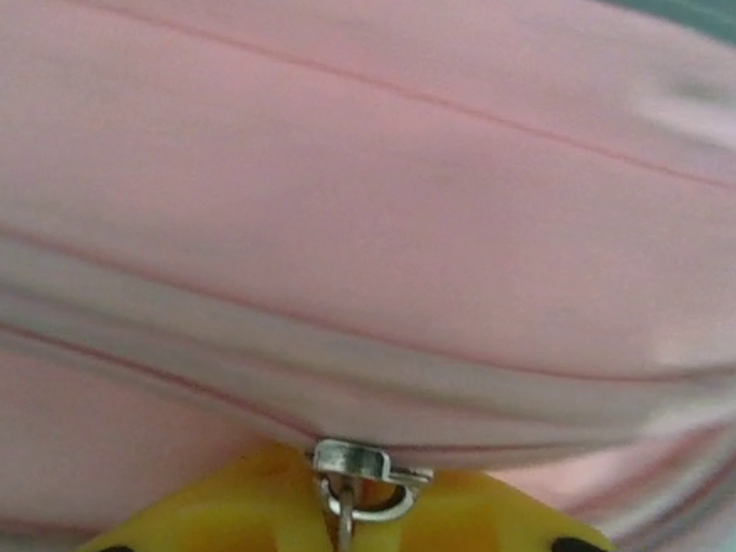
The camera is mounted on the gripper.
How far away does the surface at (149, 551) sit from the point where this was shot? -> Relative to the camera, the surface at (149, 551) sits at a depth of 6.5 cm.
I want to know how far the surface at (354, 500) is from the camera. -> From the viewpoint of this photo, the surface at (354, 500) is 7.5 cm away.
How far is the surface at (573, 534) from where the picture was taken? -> The camera sees the surface at (573, 534) at a depth of 6.9 cm.
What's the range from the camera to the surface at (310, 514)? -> The surface at (310, 514) is at a depth of 7.3 cm.
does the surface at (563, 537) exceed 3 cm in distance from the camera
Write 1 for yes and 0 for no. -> 1
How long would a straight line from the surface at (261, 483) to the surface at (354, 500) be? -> In the real scene, the surface at (261, 483) and the surface at (354, 500) are separated by 1.2 cm, point to point.
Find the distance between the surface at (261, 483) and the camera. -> The surface at (261, 483) sits 7.9 cm from the camera.
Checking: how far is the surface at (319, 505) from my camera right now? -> Measured from the camera, the surface at (319, 505) is 7.4 cm away.
